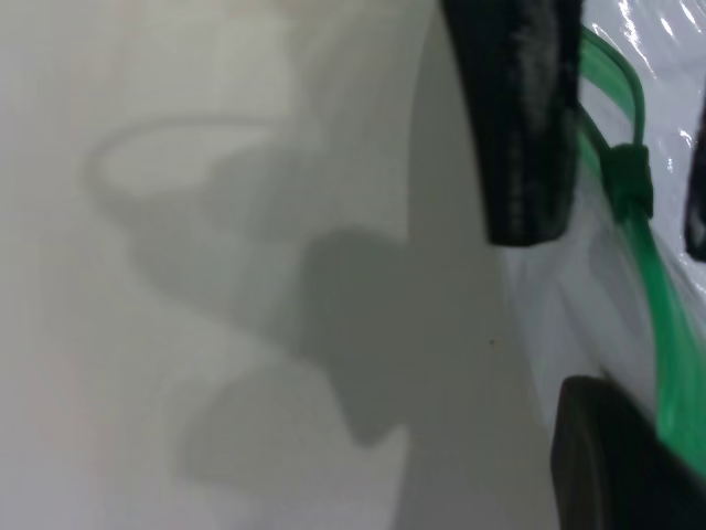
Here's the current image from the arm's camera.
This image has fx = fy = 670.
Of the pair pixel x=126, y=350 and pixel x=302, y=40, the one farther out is pixel x=302, y=40.
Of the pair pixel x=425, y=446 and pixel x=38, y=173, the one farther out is pixel x=38, y=173.
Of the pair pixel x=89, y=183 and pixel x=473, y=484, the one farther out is pixel x=89, y=183.
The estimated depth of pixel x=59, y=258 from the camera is 20.0 cm.
